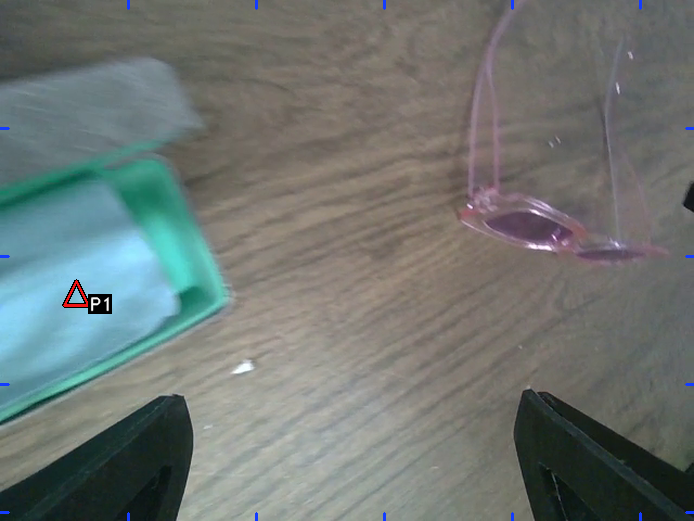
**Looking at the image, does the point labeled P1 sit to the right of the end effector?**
No.

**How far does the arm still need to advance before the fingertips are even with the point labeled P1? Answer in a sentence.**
The gripper's remaining advance to be level with the point labeled P1 is 0.06 meters.

